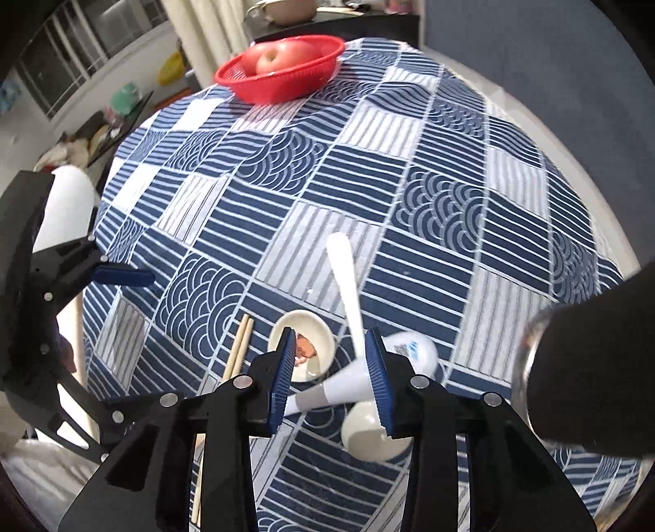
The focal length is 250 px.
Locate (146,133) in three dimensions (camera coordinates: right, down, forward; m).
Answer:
(-0.325, -0.250, 0.316)

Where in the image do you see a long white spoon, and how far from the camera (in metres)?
(348, 282), 0.168 metres

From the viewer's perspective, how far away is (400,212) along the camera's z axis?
0.599 feet

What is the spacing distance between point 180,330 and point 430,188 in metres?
0.232

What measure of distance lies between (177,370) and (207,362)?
3.1 centimetres

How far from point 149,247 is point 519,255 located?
0.336 metres

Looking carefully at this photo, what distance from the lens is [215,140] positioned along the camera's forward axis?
0.256m

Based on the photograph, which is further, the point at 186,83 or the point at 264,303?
the point at 186,83

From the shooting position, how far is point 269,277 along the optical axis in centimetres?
17.7

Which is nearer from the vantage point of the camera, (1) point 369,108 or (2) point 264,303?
(2) point 264,303

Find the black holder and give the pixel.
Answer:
(593, 368)

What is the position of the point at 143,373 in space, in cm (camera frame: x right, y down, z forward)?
(-15.7, 8.6, 16.1)

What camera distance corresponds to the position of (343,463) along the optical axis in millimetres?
123

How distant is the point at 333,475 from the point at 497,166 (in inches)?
11.54

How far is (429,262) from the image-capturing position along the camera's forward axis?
166 millimetres

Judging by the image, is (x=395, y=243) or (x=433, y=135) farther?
(x=433, y=135)

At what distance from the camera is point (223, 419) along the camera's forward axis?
0.191 ft

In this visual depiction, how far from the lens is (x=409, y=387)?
0.073m

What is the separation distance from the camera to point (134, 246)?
213 mm
